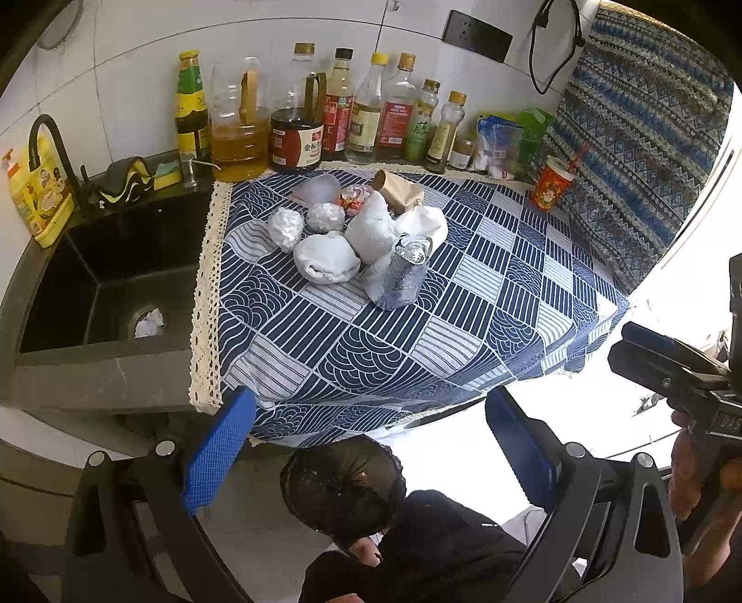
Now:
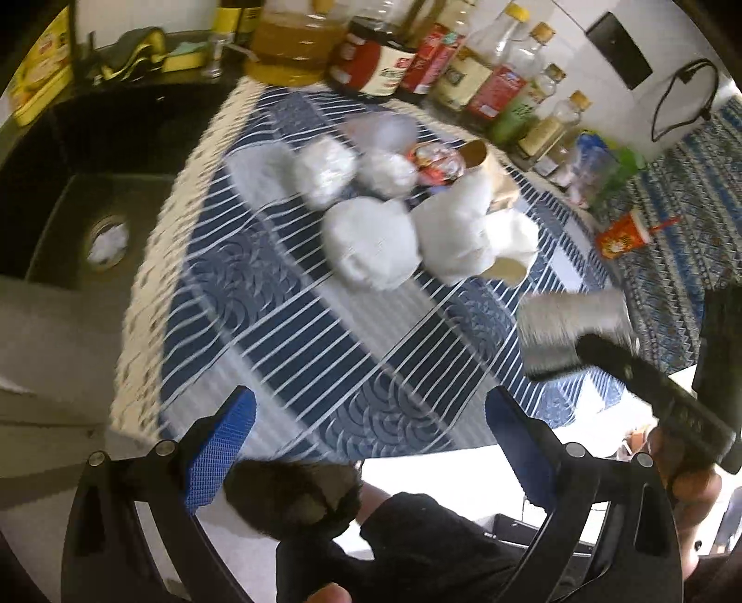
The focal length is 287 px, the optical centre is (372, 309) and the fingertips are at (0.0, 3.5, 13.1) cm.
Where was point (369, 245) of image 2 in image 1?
[321, 258]
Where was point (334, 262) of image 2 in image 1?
[304, 275]
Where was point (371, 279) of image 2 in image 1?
[326, 276]
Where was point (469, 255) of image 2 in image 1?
[384, 244]
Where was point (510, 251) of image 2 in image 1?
[422, 233]
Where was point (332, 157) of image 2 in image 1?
[287, 219]
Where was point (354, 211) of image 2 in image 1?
[308, 243]
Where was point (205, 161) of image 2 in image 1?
[213, 244]
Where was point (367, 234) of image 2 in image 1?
[317, 253]
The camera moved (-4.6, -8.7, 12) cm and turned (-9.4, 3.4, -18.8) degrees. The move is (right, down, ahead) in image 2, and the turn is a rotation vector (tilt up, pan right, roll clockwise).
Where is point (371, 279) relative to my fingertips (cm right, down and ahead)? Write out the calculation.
Match in image 1: (326, 276)
Lens distortion: small
Without the rotation = (326, 276) rotated by (9.4, -3.4, 18.8) degrees = (328, 210)
Disparity in y = 210 - 279 = -69 px
Pixels from centre = 210 - 309 = -99 px
Depth = (focal length * move down - pixels from centre * move ahead) / disparity = (287 * (-8.7) - (-99) * 12) / (-69) = (-2496.9 - (-1188)) / (-69) = -1308.9 / (-69) = 19.0 cm
Right of the camera = (x - centre x) * depth / focal length = (371 - 372) * 19.0 / 287 = -0.1 cm
Down from the camera = (y - centre y) * depth / focal length = (279 - 309) * 19.0 / 287 = -2.0 cm
From the fingertips = (right, down, depth) - fingertips = (-0.1, -2.0, 19.0) - (0.0, 3.5, 13.1) = (-0.1, -5.5, 5.9) cm
If I closed now, would that point be between the fingertips? no
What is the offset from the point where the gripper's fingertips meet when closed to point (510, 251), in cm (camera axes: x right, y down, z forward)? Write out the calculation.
Match in image 1: (422, 233)
Lens distortion: too large to triangulate
Depth ≈ 24.9 cm
Right of the camera ≈ 13.3 cm
Down from the camera ≈ -5.6 cm
From the fingertips = (right, down, depth) - fingertips = (13.3, -5.6, 24.9) - (0.0, 3.5, 13.1) = (13.3, -9.1, 11.8) cm
If I closed now, would that point be between the fingertips? no
